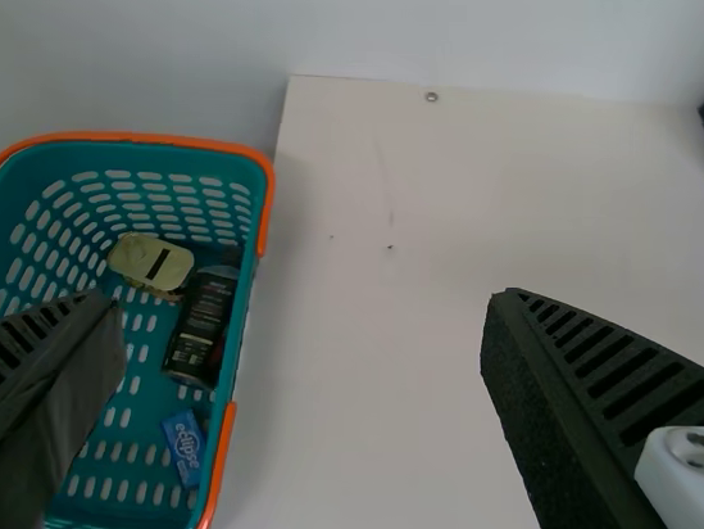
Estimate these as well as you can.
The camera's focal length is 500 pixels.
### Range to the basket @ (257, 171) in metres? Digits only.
0.472

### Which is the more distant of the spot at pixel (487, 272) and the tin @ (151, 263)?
tin @ (151, 263)

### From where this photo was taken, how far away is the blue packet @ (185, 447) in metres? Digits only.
0.517

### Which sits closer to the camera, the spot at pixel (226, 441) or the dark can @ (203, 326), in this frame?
spot at pixel (226, 441)

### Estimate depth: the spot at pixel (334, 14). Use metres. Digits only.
0.521

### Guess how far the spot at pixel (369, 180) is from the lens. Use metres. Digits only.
0.534

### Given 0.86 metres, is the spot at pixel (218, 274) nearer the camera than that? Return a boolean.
true

